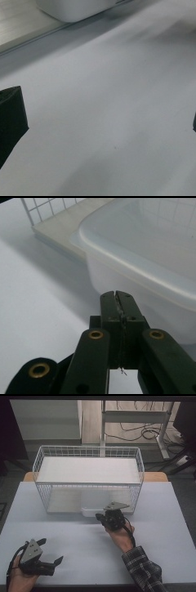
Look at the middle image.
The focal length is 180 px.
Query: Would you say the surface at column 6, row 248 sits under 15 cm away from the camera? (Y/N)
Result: N
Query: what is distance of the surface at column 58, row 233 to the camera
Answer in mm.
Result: 257 mm
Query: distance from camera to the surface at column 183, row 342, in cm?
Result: 14.4 cm
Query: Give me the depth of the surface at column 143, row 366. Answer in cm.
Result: 7.4 cm
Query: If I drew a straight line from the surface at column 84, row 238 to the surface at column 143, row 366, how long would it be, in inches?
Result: 4.0 in
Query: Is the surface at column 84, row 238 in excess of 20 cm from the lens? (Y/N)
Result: N
